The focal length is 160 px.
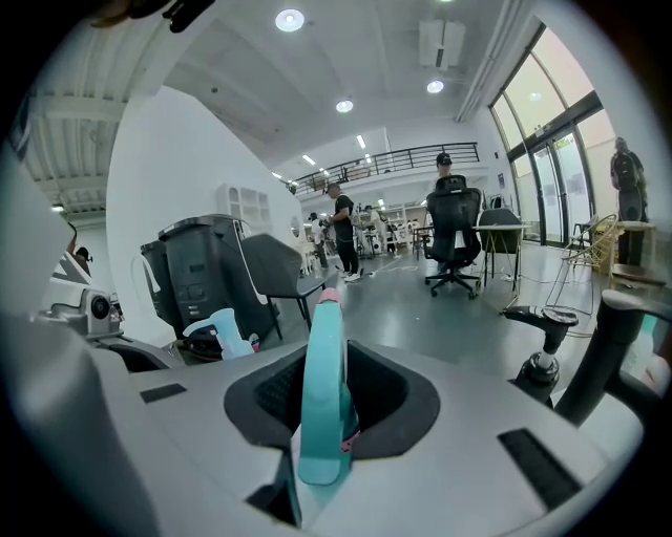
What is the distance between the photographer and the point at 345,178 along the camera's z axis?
17.965 ft

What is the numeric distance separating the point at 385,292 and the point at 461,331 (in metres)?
1.06

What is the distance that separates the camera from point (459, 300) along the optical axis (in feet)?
4.11

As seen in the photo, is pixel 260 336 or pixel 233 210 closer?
pixel 260 336

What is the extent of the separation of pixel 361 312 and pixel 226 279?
3.951 feet

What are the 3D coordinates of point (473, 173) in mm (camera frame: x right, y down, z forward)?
(4282, -2856, 3642)

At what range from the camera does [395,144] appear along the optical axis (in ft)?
14.74

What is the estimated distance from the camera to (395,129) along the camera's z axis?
425.7 centimetres

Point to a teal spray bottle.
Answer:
[321, 390]

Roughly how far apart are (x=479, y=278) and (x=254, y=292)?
7.393 ft

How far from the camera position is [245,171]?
251.2 cm

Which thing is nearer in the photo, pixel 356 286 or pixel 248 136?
pixel 356 286

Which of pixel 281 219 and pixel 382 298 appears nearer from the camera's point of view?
pixel 382 298

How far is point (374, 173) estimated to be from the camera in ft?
16.84

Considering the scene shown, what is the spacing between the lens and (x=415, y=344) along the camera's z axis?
0.89 m

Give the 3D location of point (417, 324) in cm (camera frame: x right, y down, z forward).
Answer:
(61.7, 46.0, 109.2)

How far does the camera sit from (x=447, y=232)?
4.189ft

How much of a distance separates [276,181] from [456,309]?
4.08m
